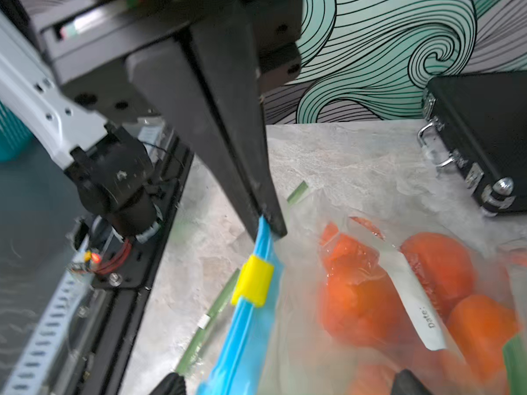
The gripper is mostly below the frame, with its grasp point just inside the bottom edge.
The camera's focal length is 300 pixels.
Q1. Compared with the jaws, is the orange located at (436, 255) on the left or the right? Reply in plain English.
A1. The answer is right.

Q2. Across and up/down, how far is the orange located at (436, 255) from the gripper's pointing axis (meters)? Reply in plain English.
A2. Move 0.136 m right and 0.058 m down.

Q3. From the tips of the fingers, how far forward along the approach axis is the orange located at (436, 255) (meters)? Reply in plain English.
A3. Roughly 0.163 m.

